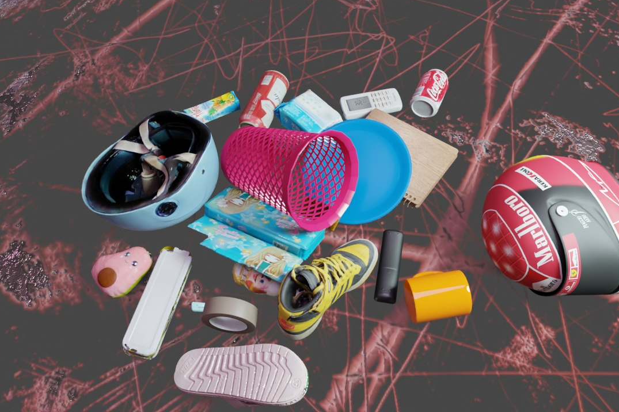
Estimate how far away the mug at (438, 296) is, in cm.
93.0
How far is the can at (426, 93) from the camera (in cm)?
118.8
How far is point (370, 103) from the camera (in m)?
1.193
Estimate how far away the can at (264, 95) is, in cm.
119.4
